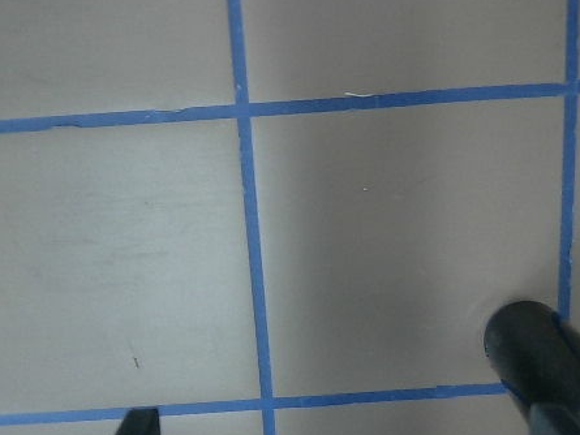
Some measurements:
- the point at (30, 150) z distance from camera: 0.448 m
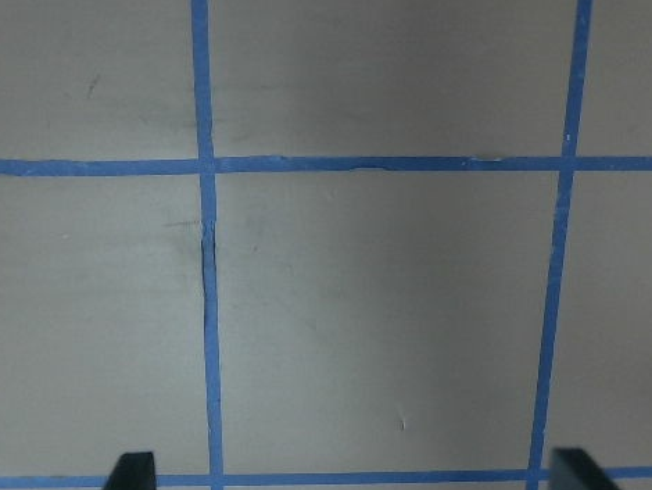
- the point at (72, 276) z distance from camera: 0.433 m
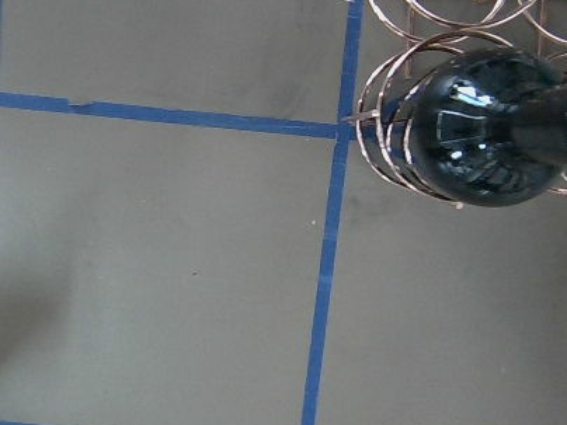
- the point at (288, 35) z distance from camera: 0.438 m
